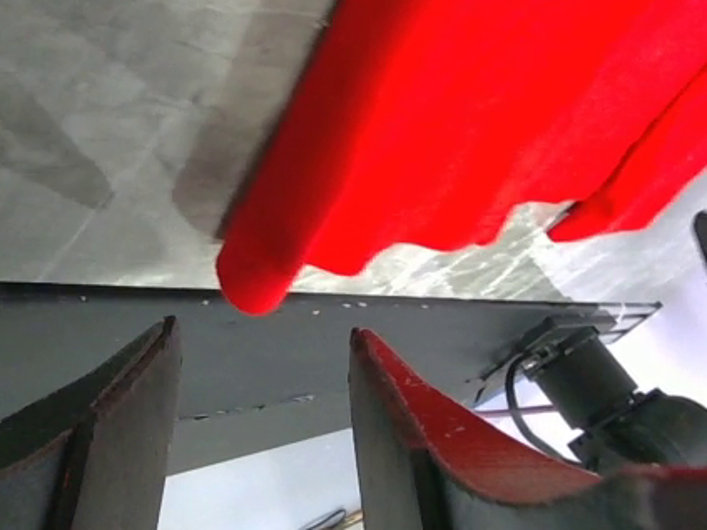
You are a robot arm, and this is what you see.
**Question:** So how far away from us is the spot at (532, 248) in this picture?
**Answer:** 32.4 centimeters

**Question:** Depth reading at the spot at (57, 472)?
**Answer:** 7.1 centimeters

**Question:** Does the spot at (92, 266) appear closer to the camera than the spot at (20, 507) in this picture? Reply YES or NO.
**Answer:** NO

**Question:** Compute the depth of the spot at (29, 432) in camera coordinates.
**Answer:** 8.0 centimeters

**Question:** I want to know how far the spot at (29, 432) is from the spot at (20, 507).
**Answer:** 2.1 centimeters

**Question:** Is the spot at (457, 141) nearer to the point the photo was taken from than the spot at (204, 163)? Reply YES or NO.
**Answer:** NO

**Question:** Estimate, in the real 3D scene, the distance from the spot at (532, 248) to the spot at (457, 141).
**Answer:** 15.4 centimeters

